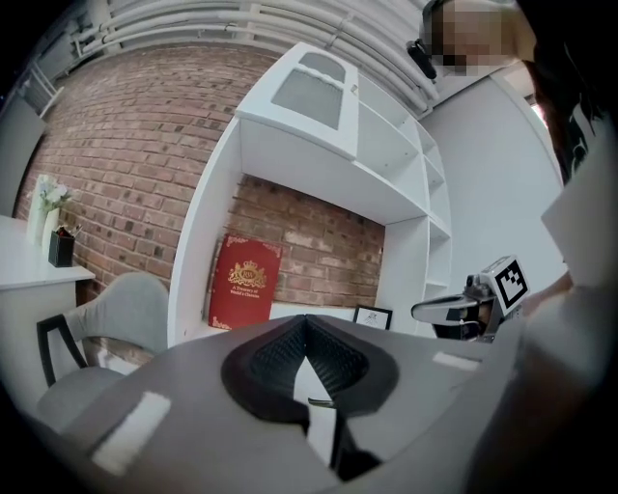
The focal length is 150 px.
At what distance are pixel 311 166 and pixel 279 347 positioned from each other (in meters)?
0.422

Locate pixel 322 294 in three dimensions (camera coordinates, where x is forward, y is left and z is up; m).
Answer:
(0.622, -0.072, -0.223)

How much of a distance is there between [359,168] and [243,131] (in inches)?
12.02

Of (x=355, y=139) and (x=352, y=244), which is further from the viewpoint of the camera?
(x=352, y=244)

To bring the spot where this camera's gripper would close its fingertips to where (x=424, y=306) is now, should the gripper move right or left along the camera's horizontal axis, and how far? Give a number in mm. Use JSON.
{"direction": "right", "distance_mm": 178}

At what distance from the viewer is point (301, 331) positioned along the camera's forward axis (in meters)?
0.095

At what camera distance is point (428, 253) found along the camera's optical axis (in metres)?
0.451

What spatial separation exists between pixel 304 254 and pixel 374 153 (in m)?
0.601

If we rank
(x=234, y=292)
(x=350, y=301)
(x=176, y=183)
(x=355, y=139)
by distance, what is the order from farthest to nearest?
(x=350, y=301) → (x=176, y=183) → (x=234, y=292) → (x=355, y=139)

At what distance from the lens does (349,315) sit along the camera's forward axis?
22.77 inches

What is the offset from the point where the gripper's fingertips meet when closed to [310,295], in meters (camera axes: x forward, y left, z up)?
(0.491, -0.012, -0.166)

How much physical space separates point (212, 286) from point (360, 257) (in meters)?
0.647

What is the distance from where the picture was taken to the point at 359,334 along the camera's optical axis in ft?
0.227

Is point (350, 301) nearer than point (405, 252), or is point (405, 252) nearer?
point (405, 252)

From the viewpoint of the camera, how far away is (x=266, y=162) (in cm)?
39.8

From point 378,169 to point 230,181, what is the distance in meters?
0.748

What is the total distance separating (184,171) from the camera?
0.440 meters

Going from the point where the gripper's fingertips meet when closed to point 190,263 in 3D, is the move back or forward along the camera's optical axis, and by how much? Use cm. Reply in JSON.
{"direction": "forward", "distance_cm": 12.5}

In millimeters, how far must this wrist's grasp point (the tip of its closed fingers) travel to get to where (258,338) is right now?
55

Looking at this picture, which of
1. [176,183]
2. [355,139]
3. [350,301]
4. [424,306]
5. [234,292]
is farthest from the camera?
[350,301]

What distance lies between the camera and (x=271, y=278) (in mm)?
414

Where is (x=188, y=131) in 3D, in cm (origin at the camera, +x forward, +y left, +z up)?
(43.8, 51.6, 50.0)

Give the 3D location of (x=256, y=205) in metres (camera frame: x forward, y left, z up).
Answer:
(0.542, 0.193, 0.155)

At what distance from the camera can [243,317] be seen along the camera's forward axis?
37.5 cm

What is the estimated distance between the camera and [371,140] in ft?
1.777

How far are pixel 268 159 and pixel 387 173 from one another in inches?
25.50

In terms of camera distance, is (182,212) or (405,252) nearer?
(182,212)
